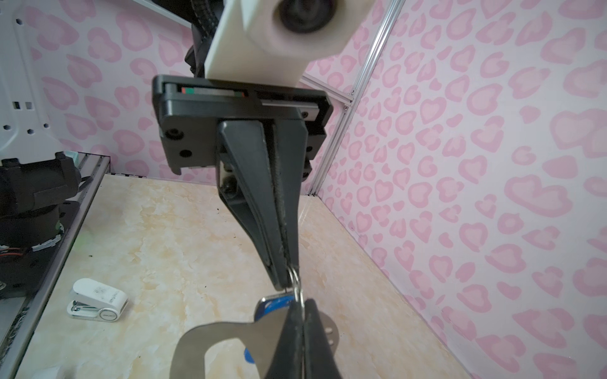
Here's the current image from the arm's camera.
Question: The spot at (169, 338) — depth, in cm?
Answer: Approx. 31.1 centimeters

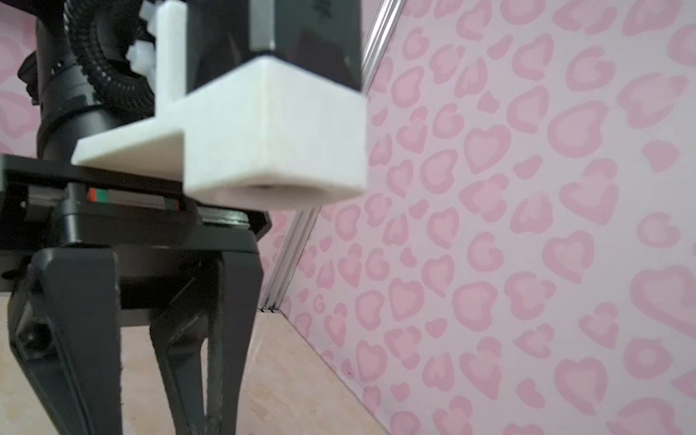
Question: The spot at (130, 228) — depth, in cm?
Answer: Approx. 11.9 centimeters

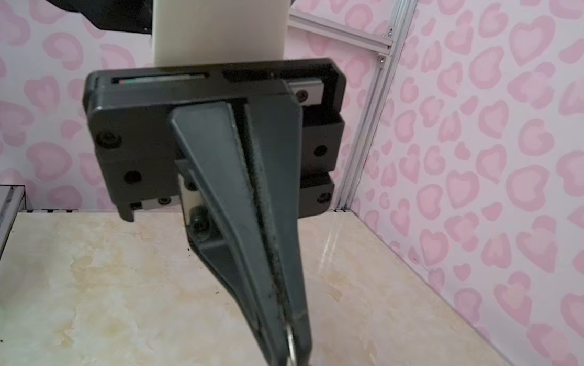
Question: The spot at (162, 76) — depth, in cm?
Answer: Approx. 13.1 centimeters

